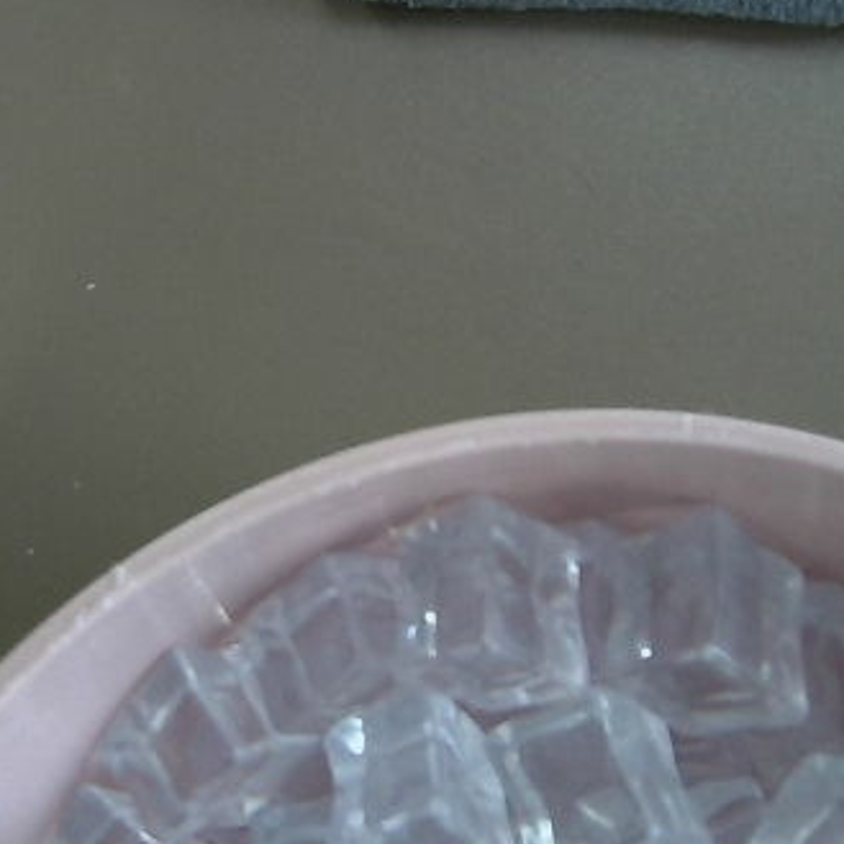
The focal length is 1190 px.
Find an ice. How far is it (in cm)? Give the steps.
Position in the image: (419, 817)
Endpoints: (335, 800), (505, 796)
Size in the image = √((505 − 335)² + (800 − 796)²) = 170 px
Physical size ≈ 2.3 cm
Distance = focal length × physical size / size in the image = 1190 × 2.3 / 170 = 16.1 cm
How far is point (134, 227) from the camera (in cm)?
24.5
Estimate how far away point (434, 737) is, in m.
0.164
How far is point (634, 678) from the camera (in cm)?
16.3
